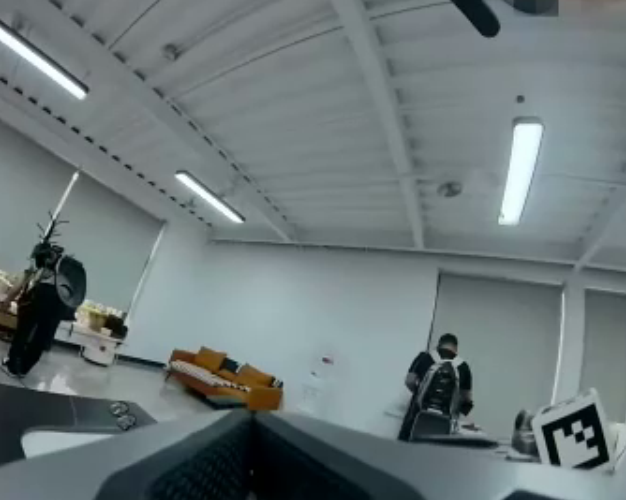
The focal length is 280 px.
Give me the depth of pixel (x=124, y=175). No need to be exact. Close to 385 centimetres.
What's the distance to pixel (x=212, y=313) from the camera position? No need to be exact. Around 457 centimetres.
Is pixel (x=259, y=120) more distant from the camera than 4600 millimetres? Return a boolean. false
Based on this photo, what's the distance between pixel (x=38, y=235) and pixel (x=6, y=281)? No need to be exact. 83 centimetres or so.
